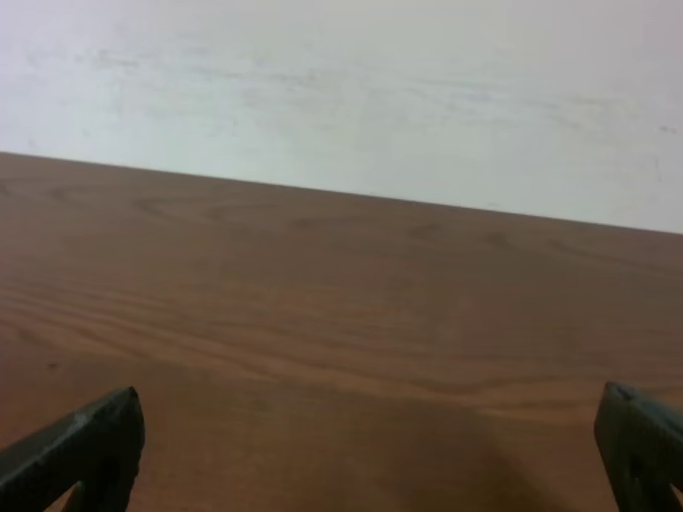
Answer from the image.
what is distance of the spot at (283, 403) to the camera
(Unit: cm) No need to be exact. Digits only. 31
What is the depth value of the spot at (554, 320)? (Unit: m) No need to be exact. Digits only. 0.40
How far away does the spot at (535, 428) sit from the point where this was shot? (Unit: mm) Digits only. 299
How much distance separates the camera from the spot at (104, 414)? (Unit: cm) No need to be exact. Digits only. 8
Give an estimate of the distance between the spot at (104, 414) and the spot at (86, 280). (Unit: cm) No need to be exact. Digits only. 38
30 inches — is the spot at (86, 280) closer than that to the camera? Yes
